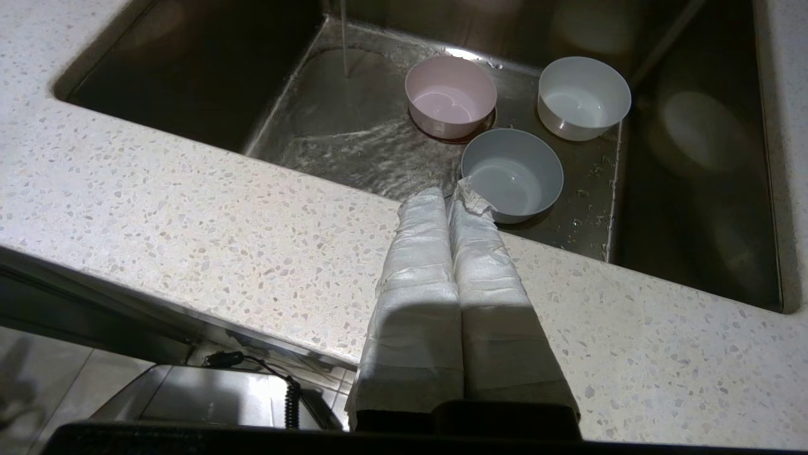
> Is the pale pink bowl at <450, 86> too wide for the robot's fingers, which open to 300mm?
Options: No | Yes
No
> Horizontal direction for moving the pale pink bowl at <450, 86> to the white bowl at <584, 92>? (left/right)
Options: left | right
right
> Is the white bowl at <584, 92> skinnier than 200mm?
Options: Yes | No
Yes
